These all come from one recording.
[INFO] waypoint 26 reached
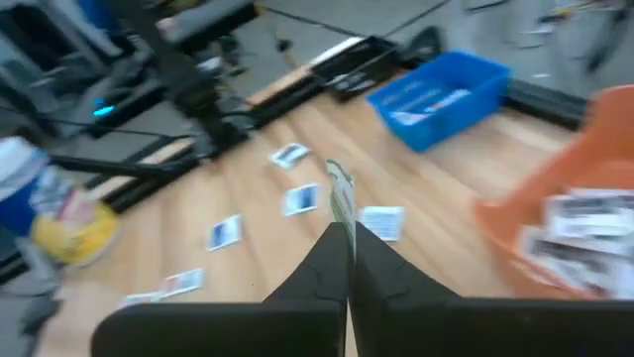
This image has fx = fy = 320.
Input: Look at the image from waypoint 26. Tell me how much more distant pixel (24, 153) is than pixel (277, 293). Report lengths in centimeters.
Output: 39.7 cm.
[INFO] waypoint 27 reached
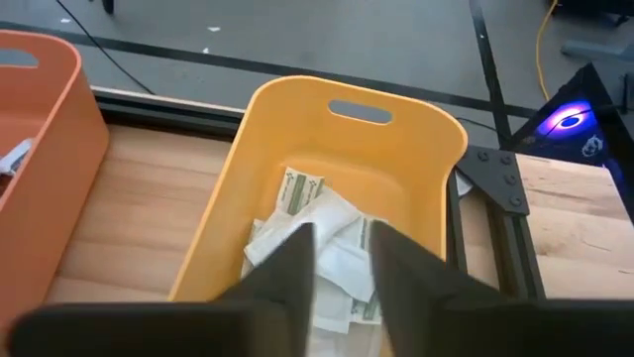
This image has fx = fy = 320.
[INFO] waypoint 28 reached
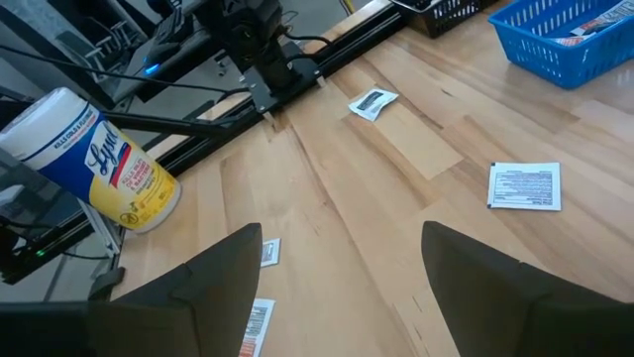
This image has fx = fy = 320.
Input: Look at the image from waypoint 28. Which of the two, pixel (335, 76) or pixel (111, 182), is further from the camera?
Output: Pixel (335, 76).
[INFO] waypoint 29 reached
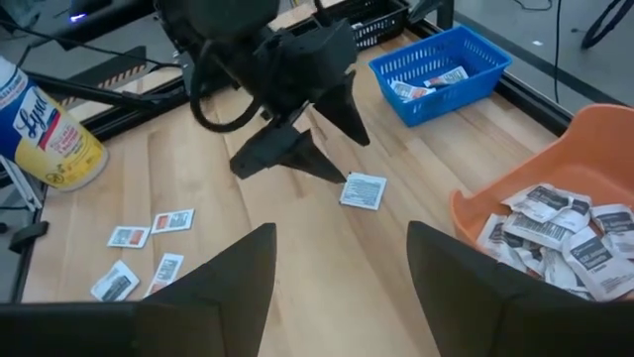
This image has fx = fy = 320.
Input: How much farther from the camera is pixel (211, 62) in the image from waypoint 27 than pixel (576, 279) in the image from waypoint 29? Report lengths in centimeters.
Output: 123.7 cm.
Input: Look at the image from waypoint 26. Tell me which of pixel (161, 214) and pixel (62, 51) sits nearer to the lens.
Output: Pixel (161, 214).
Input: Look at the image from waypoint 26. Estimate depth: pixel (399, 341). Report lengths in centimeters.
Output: 5.6 cm.
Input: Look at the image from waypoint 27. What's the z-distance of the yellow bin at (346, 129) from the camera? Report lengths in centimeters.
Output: 25.1 cm.
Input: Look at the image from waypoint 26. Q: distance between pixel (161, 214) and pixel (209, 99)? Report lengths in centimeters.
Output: 22.4 cm.
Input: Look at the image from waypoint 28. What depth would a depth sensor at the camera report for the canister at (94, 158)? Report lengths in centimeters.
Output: 41.3 cm.
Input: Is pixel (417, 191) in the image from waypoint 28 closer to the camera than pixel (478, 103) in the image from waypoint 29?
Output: Yep.
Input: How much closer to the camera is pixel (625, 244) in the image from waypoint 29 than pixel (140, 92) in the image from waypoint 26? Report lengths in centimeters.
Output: 71.0 cm.
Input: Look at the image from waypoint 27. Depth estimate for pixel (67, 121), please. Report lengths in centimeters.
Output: 19.9 cm.
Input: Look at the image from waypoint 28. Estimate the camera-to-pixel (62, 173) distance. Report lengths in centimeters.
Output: 40.0 cm.
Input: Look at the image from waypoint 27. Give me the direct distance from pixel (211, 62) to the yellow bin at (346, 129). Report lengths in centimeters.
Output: 146.0 cm.
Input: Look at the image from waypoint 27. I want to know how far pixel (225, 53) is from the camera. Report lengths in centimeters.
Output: 156.1 cm.
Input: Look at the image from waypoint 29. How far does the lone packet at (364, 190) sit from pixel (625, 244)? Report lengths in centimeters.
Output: 25.3 cm.
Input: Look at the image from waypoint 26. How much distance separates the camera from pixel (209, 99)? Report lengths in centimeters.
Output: 59.0 cm.
